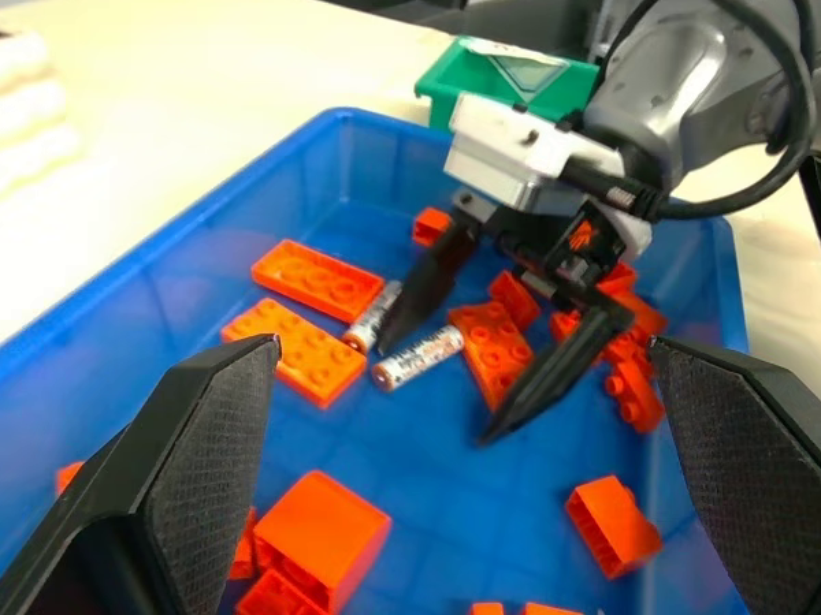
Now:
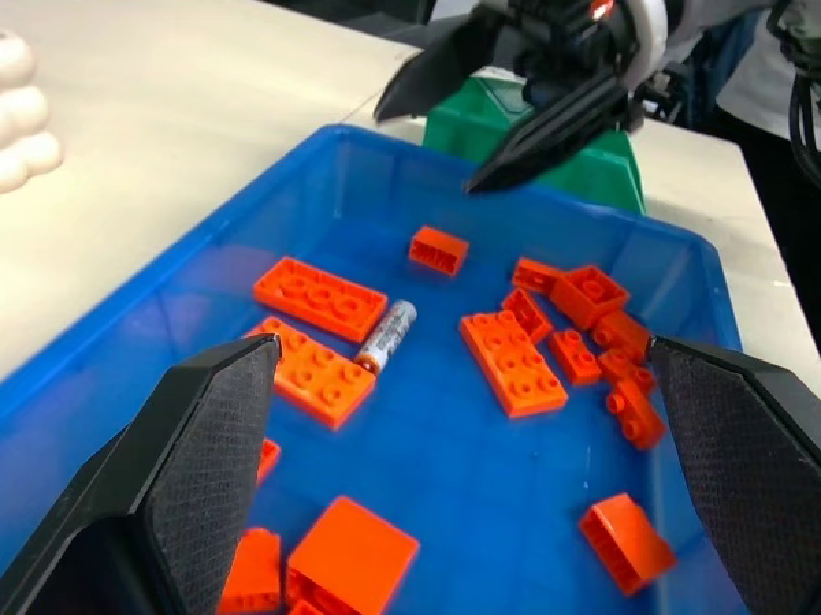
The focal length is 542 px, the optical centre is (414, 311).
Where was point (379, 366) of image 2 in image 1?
[366, 345]
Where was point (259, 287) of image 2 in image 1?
[257, 269]
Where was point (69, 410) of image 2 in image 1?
[56, 383]
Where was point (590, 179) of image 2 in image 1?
hidden
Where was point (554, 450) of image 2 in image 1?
[546, 432]
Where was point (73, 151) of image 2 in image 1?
[94, 142]
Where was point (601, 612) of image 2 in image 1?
[580, 595]
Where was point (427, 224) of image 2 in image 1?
[431, 206]
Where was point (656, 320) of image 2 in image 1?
[664, 298]
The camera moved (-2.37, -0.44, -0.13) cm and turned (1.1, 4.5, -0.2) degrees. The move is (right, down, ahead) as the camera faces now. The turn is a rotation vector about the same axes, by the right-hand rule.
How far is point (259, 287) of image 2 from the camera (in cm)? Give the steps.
Match in image 1: (257, 269)
Lens distortion: small
Without the rotation = (257, 269) rotated by (-1.1, -4.5, 0.2) degrees = (210, 278)
Disparity in x = 210 − 259 = -49 px
Pixels from centre = 210 − 414 = -204 px
Depth = (focal length × move right − pixels from centre × move ahead) / disparity = (542 × (-2.37) − (-204) × (-0.13)) / (-49) = (-1284.54 − 26.52) / (-49) = -1311.06 / (-49) = 26.8 cm
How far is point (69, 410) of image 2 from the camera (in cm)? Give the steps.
Match in image 1: (56, 383)
Lens distortion: small
Without the rotation = (56, 383) rotated by (-1.1, -4.5, 0.2) degrees = (-10, 397)
Disparity in x = -10 − 69 = -79 px
Pixels from centre = -10 − 414 = -424 px
Depth = (focal length × move right − pixels from centre × move ahead) / disparity = (542 × (-2.37) − (-424) × (-0.13)) / (-79) = (-1284.54 − 55.12) / (-79) = -1339.66 / (-79) = 17.0 cm
